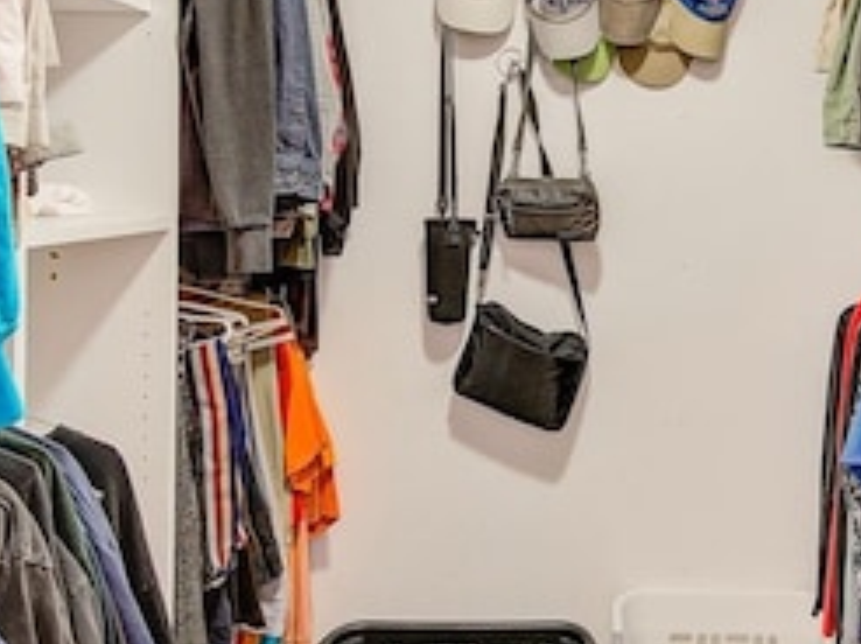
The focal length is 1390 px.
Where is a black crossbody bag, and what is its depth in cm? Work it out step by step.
Location: (519, 344)
Opposite edges: (502, 78), (530, 425)
Apparent size = sqrt((530 - 502)**2 + (425 - 78)**2) = 348 px
Actual size ~ 72.6 cm
Distance = focal length * actual size / apparent size = 1390 * 72.6 / 348 = 290.0 cm
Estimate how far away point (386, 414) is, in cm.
307.8
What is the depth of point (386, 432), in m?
3.08
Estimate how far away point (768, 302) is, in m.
3.06
